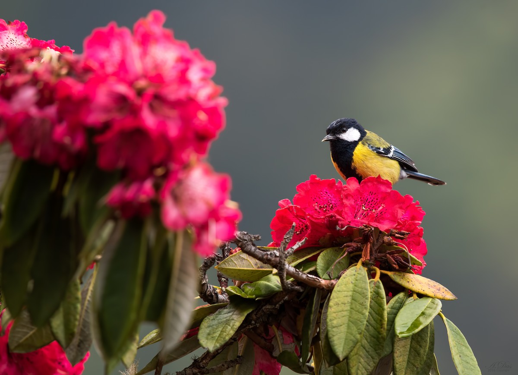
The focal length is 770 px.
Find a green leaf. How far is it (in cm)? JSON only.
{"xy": [120, 289], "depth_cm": 50.0}
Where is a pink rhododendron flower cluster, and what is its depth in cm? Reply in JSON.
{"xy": [348, 212], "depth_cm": 73.0}
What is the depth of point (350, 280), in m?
0.680
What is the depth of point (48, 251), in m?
0.524
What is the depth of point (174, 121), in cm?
50.4
